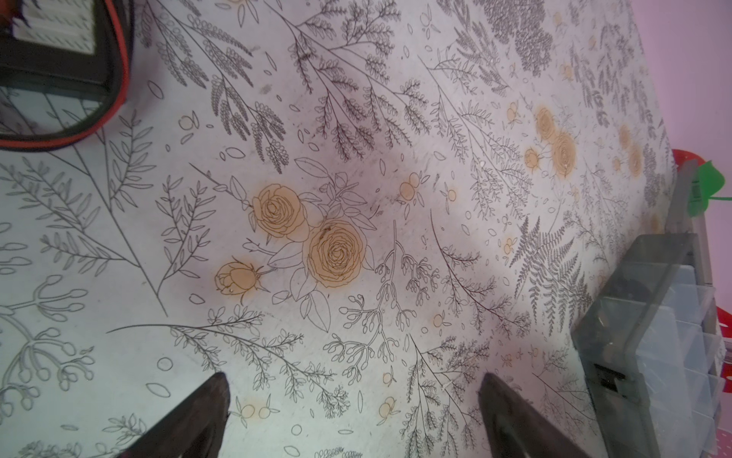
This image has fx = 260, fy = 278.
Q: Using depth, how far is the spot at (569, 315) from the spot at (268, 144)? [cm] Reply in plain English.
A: The vector from the spot at (569, 315) to the spot at (268, 144) has a length of 33.6 cm.
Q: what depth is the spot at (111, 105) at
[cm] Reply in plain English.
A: The spot at (111, 105) appears at a camera distance of 9.5 cm.
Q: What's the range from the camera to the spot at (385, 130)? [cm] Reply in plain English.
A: Seen from the camera, the spot at (385, 130) lies at a depth of 17.1 cm.
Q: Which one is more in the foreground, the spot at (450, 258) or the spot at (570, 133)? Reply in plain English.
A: Depth-wise, of the spot at (450, 258) and the spot at (570, 133), the nearer is the spot at (450, 258).
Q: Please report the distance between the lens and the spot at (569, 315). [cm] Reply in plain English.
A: The z-distance from the camera to the spot at (569, 315) is 27.9 cm.
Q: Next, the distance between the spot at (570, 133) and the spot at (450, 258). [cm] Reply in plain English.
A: Going straight from the spot at (570, 133) to the spot at (450, 258) covers 20.4 cm.
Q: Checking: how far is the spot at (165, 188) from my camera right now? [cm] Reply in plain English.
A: Measured from the camera, the spot at (165, 188) is 12.0 cm away.
